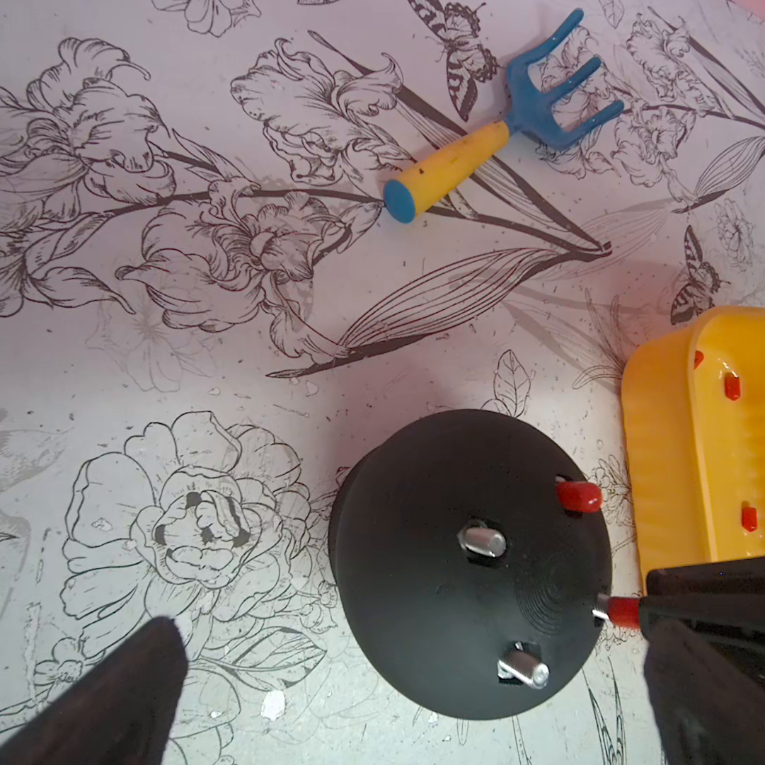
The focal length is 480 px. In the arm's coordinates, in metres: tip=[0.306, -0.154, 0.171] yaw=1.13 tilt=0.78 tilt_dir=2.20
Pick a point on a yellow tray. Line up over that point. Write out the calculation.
Yellow tray: pixel (720, 455)
Going straight down, the gripper lands at: (277, 548)
Error right in the image: about 0.348 m
Error up in the image: about 0.049 m
Image right, in the arm's axes = (cos(yaw), sin(yaw)) = (cos(1.13), sin(1.13)) = (0.427, 0.904)
Image up, in the arm's axes = (-sin(yaw), cos(yaw)) = (-0.904, 0.427)
Move = error right * image right + error up * image up = 0.348 * (0.427, 0.904) + 0.049 * (-0.904, 0.427) = (0.104, 0.336) m
Target = tip + move = (0.306, -0.154) + (0.104, 0.336) = (0.410, 0.182) m
Length of the move = sqrt(0.104^2 + 0.336^2) = 0.352 m
Lined up already (within 0.02 m)? 0.352 >= 0.02, so no
